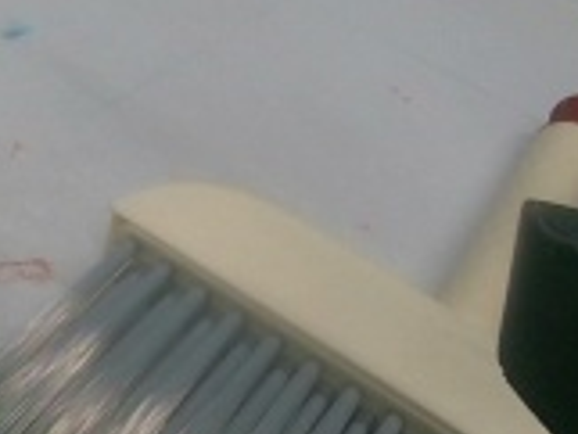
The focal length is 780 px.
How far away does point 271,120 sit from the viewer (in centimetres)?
25.7

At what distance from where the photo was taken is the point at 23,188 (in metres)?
0.199

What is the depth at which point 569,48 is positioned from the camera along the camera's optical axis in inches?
14.56

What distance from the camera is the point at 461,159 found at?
0.904ft

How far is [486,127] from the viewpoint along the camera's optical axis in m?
0.295

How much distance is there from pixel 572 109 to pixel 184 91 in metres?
0.131

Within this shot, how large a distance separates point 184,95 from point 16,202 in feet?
0.254

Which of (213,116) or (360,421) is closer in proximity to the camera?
(360,421)

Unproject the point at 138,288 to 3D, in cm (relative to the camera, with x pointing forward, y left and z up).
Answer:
(18.1, 3.6, -1.7)

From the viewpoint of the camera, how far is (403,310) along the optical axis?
0.187 m

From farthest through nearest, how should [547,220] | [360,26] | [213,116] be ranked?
[360,26], [213,116], [547,220]

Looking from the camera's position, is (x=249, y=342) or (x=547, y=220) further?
(x=249, y=342)

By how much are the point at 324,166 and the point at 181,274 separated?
7.9 centimetres

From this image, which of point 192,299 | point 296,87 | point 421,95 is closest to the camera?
point 192,299

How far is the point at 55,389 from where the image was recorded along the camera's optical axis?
0.515ft

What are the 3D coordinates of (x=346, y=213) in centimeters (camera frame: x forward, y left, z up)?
(23.4, -1.6, 0.1)

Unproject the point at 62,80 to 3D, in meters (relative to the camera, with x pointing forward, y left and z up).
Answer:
(0.238, 0.071, 0.043)

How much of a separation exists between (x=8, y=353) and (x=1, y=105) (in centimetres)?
8.9

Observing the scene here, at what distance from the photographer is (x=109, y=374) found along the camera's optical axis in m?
0.164

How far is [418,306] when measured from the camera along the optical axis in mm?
189

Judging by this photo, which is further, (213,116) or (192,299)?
(213,116)

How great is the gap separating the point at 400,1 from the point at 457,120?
0.287 ft

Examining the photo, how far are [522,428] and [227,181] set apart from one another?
10.3 centimetres
